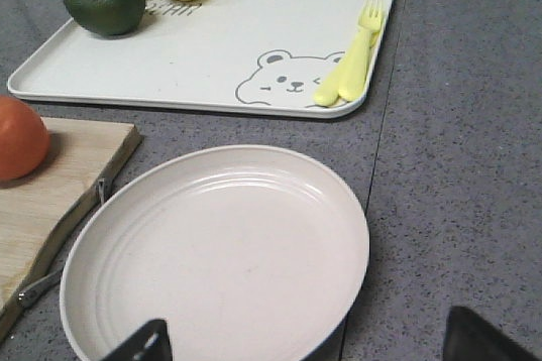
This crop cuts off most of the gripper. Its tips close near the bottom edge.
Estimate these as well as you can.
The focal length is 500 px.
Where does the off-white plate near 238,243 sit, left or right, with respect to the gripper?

left

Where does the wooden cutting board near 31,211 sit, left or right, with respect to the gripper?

left

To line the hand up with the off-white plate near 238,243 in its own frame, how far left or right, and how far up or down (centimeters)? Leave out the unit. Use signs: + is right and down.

(-5.1, 7.2)

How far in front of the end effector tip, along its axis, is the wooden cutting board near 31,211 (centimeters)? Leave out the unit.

25.8

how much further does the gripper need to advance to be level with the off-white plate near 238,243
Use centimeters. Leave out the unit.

22.4

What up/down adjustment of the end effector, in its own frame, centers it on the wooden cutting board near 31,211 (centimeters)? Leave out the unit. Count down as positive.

6.1

